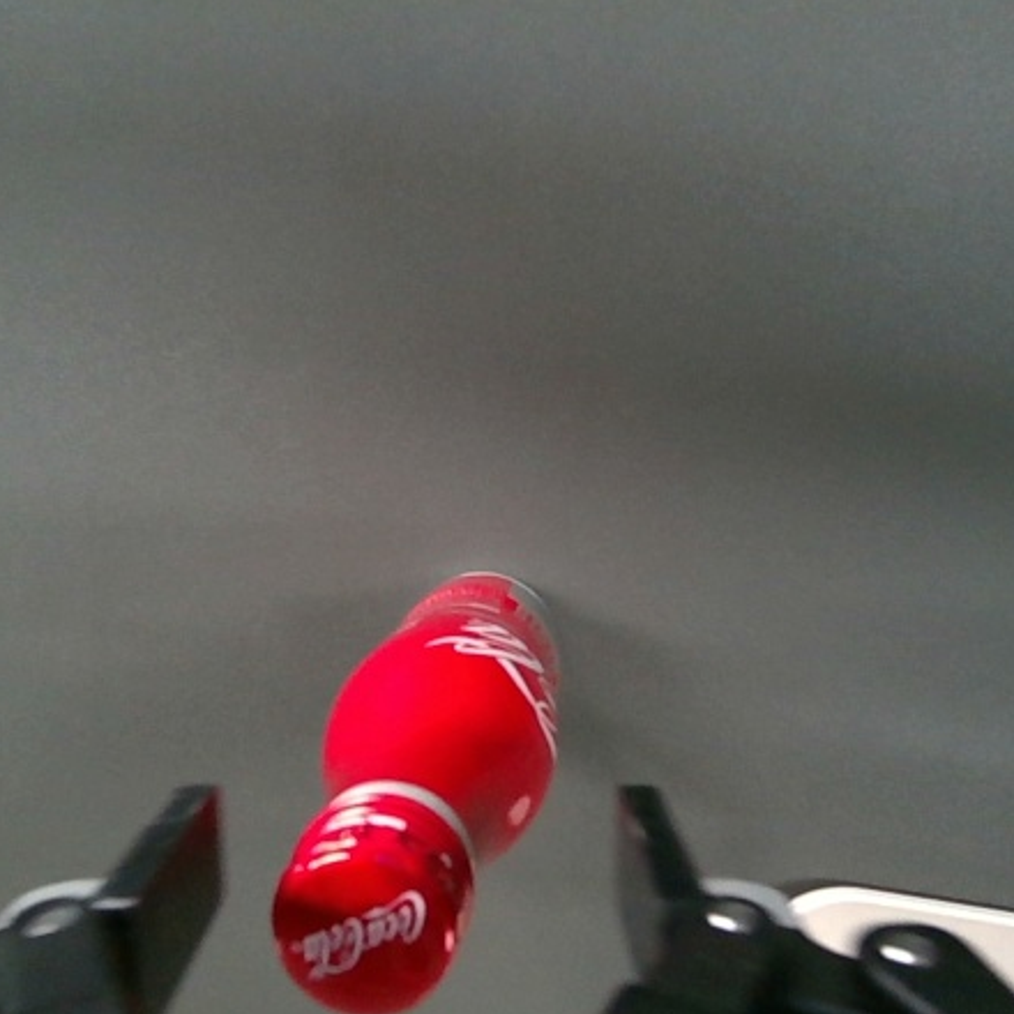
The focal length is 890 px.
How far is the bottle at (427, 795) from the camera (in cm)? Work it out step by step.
Actual size ≈ 3.8 cm
Edges: (325, 745), (514, 839)
Apparent size = √((514 - 325)² + (839 - 745)²) = 211 px
Depth = focal length · actual size / apparent size = 890 · 3.8 / 211 = 16.0 cm
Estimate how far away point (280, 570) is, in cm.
31.0
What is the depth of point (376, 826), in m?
0.133
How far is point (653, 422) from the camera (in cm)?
29.9
